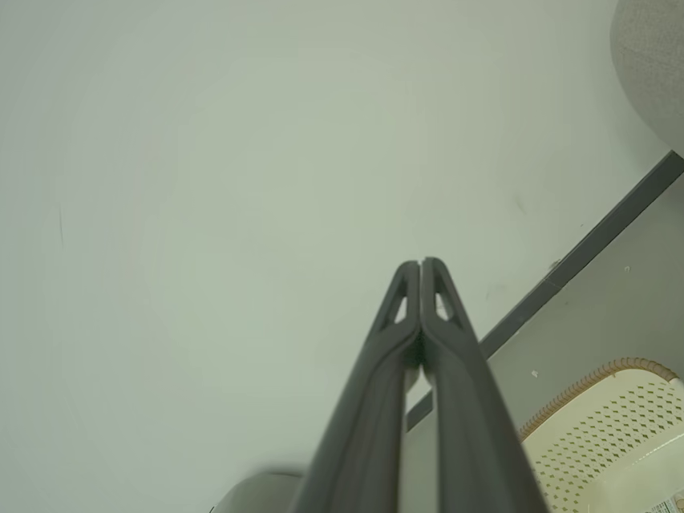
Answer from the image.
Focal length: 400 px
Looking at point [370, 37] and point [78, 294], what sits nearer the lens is point [370, 37].
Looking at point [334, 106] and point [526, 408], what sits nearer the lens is point [334, 106].
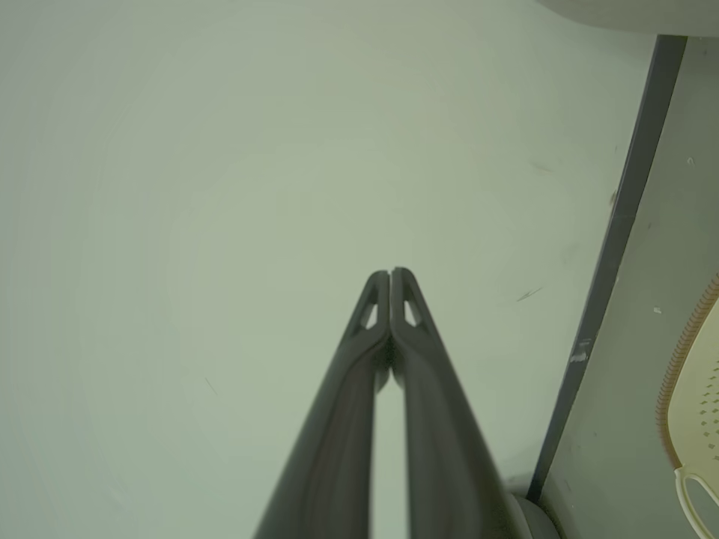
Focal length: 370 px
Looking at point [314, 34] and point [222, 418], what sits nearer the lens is point [314, 34].
